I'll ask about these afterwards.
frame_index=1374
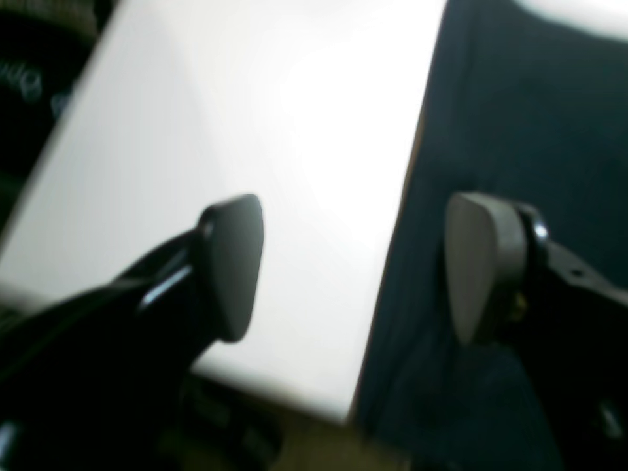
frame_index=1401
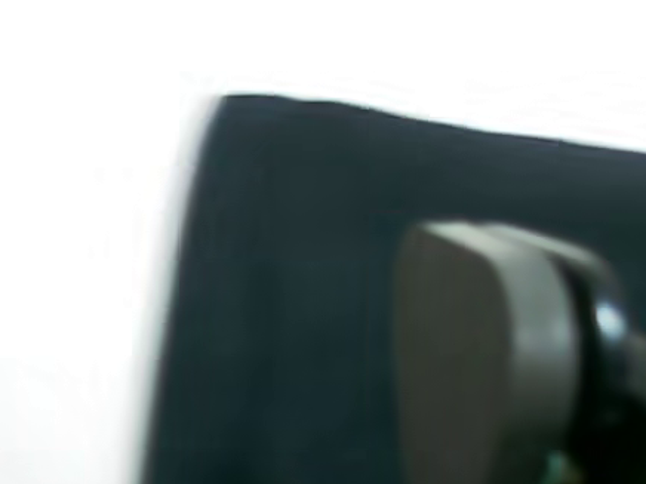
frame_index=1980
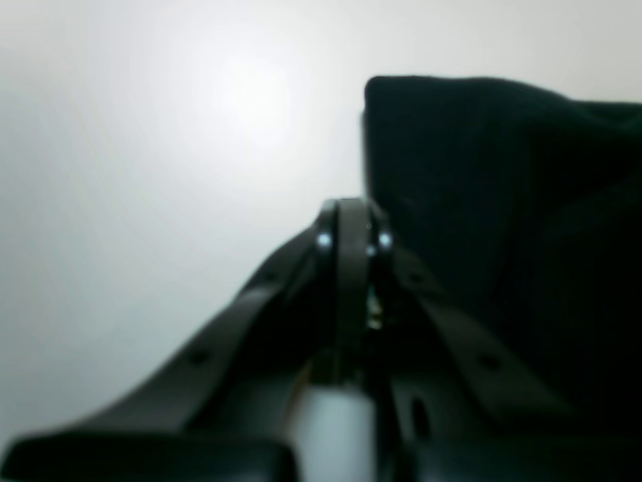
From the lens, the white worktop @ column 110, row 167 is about 0.13 m away.
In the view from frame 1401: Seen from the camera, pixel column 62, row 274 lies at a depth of 0.20 m.
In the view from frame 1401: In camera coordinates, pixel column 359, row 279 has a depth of 0.21 m.
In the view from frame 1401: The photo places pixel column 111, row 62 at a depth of 0.21 m.
